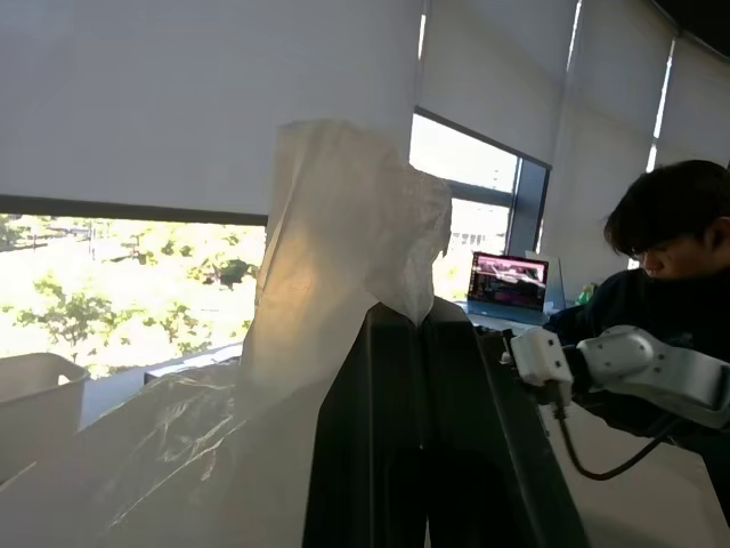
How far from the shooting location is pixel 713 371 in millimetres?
369

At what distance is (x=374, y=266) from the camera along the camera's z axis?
0.10 m

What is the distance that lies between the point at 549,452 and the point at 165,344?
1.13 metres

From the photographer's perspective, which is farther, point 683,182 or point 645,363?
point 683,182

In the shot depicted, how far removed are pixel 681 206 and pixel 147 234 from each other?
3.514ft

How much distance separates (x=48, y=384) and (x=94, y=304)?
1.592ft

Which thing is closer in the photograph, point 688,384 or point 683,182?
point 688,384

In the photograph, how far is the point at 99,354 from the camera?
3.190 ft

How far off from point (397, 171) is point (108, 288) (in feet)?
3.34

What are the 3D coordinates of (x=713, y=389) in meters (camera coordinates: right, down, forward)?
(0.286, 0.093, 0.363)

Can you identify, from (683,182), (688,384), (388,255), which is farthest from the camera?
(683,182)

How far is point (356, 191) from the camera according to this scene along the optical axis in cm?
11.5

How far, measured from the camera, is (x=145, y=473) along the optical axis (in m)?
0.12

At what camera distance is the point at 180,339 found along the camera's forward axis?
1091 mm

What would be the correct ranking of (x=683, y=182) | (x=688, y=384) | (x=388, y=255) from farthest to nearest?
1. (x=683, y=182)
2. (x=688, y=384)
3. (x=388, y=255)

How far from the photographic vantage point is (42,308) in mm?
880

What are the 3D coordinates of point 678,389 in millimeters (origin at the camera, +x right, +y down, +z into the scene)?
(262, 95, 370)

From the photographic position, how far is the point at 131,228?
957 millimetres

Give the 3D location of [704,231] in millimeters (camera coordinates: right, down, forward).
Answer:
(618, -82, 804)

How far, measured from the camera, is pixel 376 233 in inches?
4.12

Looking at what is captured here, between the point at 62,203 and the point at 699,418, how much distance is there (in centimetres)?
100.1

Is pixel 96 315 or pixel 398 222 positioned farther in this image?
pixel 96 315

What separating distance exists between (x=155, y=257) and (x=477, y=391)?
3.487 ft
